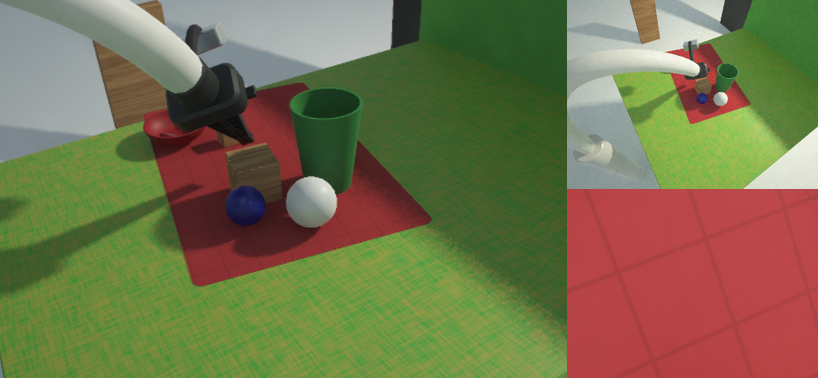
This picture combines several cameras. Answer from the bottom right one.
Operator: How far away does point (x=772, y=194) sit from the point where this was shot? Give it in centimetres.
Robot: 16.9 cm
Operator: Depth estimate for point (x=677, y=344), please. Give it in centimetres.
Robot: 16.0 cm
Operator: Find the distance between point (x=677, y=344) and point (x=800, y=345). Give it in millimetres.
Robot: 53 mm
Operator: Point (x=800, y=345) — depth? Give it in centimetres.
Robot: 17.7 cm
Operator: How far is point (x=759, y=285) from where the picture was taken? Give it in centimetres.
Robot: 16.9 cm
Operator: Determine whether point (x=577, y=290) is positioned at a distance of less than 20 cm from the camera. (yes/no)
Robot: yes
